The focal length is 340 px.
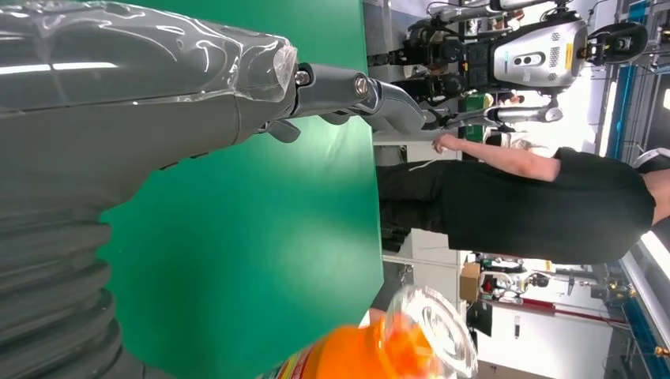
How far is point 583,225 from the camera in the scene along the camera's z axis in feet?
3.508

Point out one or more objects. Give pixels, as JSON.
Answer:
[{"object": "orange bottle", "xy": [379, 351]}, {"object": "person", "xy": [538, 205]}, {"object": "green table", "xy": [260, 237]}]

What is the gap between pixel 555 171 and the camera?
109.5 centimetres
